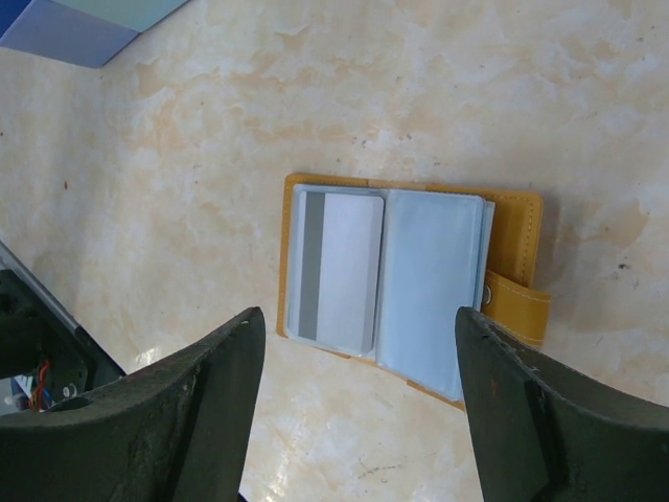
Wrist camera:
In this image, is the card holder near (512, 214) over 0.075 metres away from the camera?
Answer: Yes.
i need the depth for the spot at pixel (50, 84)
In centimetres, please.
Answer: 46 centimetres.
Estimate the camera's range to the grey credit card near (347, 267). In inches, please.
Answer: 10 inches.
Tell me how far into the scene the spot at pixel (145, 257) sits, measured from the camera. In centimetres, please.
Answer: 39 centimetres.
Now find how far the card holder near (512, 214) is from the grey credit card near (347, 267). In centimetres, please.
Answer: 10 centimetres.
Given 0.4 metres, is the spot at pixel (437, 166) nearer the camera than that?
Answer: Yes.
